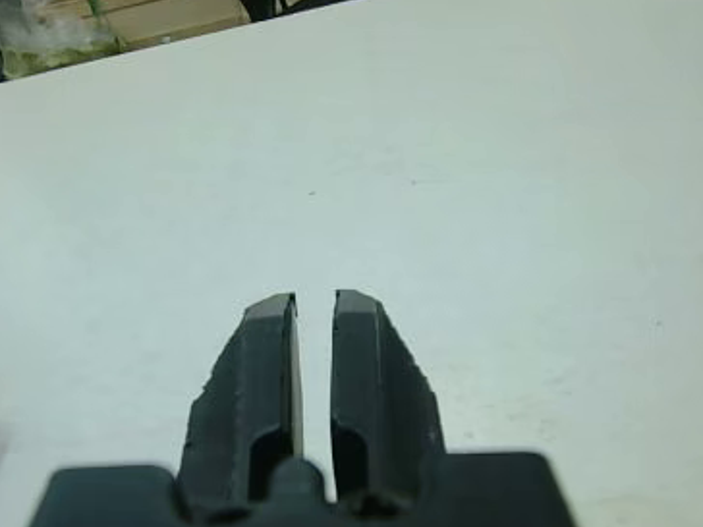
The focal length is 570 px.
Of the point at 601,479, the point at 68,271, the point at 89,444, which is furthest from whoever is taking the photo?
the point at 68,271

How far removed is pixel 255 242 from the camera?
0.830 feet

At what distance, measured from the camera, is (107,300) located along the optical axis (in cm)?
23.5

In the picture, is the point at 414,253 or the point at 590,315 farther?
the point at 414,253

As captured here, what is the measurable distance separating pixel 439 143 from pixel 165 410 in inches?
7.71

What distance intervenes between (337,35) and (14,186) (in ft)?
0.957

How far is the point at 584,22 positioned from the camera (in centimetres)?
41.9

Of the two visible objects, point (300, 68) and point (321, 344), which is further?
point (300, 68)

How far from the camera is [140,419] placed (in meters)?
0.173

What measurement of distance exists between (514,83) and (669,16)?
0.130 meters

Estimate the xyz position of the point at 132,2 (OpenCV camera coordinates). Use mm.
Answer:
(-889, -1048, 2401)

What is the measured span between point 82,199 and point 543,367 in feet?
0.896

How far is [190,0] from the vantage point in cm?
239.9

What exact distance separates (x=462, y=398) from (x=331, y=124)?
229 mm

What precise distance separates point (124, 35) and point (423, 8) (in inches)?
90.24

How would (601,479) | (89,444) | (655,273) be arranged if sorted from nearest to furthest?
(601,479), (89,444), (655,273)

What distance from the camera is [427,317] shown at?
0.192m

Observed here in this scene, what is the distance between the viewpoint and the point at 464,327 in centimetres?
18.6

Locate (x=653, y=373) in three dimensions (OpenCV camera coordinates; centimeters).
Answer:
(8.2, 3.0, 15.9)

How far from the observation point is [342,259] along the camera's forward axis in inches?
9.07

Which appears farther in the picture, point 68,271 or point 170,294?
point 68,271

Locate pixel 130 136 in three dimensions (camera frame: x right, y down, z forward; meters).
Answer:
(-0.154, -0.088, 0.403)

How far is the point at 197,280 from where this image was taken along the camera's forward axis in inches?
9.26
